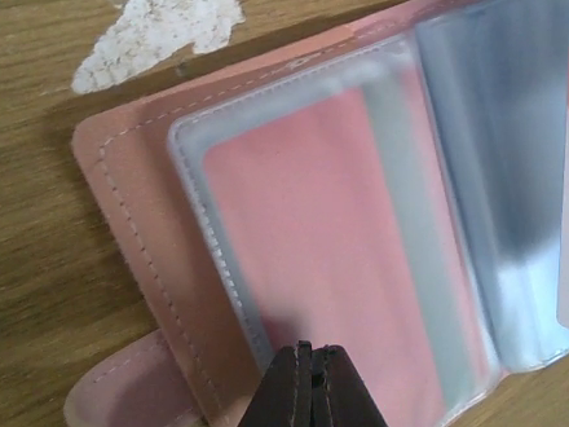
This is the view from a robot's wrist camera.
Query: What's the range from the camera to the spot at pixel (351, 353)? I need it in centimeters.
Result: 11.7 centimeters
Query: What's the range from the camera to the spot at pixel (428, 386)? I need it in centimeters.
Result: 13.0 centimeters
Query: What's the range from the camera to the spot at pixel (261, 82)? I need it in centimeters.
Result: 10.0 centimeters
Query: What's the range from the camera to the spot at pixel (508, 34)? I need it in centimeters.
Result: 11.6 centimeters
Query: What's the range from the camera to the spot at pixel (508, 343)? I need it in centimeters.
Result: 13.7 centimeters
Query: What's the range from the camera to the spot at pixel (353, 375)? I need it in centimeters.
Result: 7.9 centimeters
